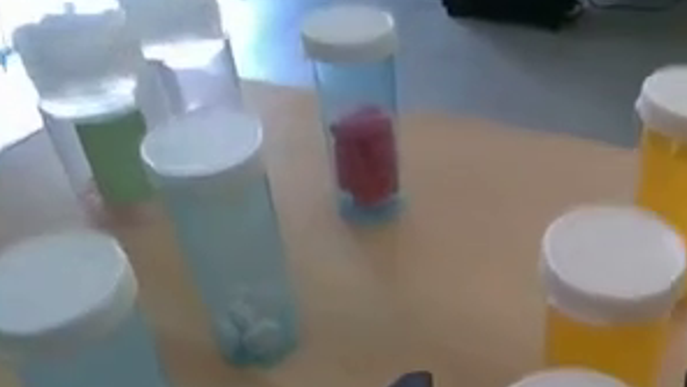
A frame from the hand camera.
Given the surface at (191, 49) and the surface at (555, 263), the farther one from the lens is the surface at (191, 49).
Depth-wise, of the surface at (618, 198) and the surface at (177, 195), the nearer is the surface at (177, 195).
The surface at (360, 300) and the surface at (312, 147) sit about 8.8 centimeters from each other.
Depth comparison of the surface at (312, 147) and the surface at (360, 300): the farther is the surface at (312, 147).
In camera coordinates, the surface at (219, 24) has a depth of 25.8 centimeters.
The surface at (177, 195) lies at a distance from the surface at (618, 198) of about 14.4 centimeters.
